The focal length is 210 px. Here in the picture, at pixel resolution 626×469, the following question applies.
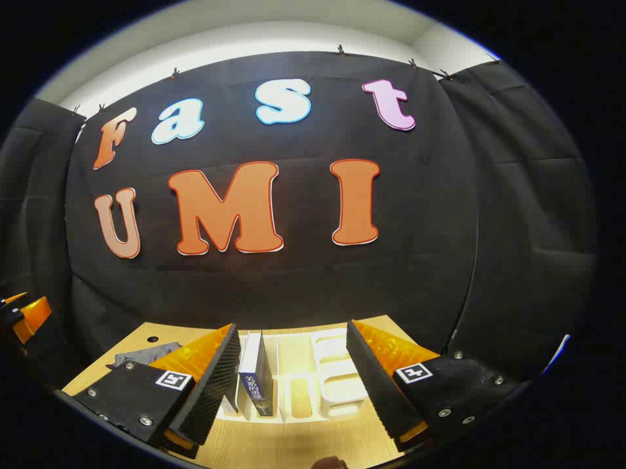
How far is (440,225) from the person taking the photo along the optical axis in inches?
27.76

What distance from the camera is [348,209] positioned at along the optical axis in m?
0.650

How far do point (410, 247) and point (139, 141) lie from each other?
3.794 feet

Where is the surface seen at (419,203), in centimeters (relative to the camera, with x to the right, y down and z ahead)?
(38.8, -12.6, 67.7)

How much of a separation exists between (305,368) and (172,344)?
46.9cm

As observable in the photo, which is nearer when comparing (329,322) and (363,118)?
(363,118)

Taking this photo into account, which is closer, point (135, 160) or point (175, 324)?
point (135, 160)

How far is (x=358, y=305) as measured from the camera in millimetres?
778

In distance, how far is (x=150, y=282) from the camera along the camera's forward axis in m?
0.655

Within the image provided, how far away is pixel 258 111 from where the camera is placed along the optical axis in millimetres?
548

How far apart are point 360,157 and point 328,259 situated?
39.5cm

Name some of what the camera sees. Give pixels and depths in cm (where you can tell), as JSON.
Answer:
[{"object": "white bookshelf", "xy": [332, 378], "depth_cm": 32.2}, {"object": "table", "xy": [283, 443]}, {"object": "upright dark blue book", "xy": [255, 381], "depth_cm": 27.7}]

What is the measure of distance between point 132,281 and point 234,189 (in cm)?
67.9

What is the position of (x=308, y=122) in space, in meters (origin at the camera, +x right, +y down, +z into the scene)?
(-0.001, -0.398, 0.570)

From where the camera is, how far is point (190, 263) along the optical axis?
658 millimetres

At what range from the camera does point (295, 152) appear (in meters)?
0.586

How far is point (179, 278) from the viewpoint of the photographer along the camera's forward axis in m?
0.671
